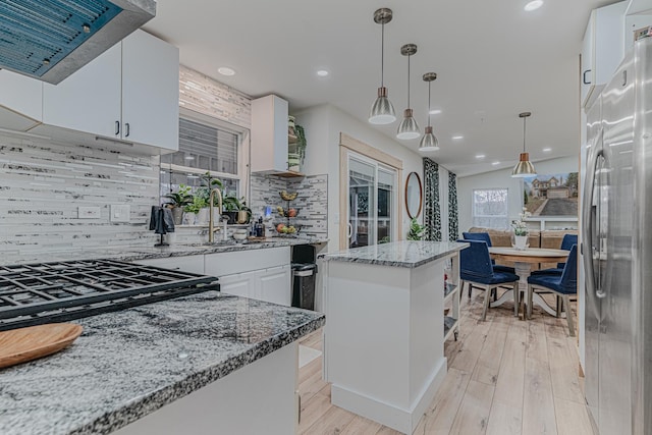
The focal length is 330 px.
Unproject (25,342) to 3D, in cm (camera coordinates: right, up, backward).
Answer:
(-51, -21, -56)

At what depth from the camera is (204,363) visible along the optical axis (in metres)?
0.53

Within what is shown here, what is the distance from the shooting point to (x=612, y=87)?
4.48 ft

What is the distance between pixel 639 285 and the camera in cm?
111

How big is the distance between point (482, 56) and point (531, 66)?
1.81 feet

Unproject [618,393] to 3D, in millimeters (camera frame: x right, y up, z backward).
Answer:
(1119, -673, -1256)

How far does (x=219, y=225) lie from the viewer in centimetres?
320

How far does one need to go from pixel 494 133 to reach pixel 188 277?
542 cm

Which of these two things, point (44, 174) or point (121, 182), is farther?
point (121, 182)

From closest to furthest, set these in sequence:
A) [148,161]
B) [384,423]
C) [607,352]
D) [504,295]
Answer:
[607,352], [384,423], [148,161], [504,295]

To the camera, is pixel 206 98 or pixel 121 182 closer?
pixel 121 182

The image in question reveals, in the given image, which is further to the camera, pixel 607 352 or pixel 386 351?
pixel 386 351

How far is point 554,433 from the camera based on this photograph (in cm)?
174

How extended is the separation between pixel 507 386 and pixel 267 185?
2.93 meters

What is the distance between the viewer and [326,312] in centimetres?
210

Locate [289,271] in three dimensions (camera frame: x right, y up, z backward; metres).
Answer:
(-0.35, -0.52, -3.15)

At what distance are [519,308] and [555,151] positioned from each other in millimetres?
4246

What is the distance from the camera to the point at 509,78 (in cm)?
321

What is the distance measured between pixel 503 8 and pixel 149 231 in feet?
10.0

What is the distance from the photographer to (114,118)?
2.19 metres

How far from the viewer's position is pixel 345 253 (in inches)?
85.1

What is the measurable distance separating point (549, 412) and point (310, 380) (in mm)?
1467

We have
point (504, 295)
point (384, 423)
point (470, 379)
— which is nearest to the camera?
point (384, 423)
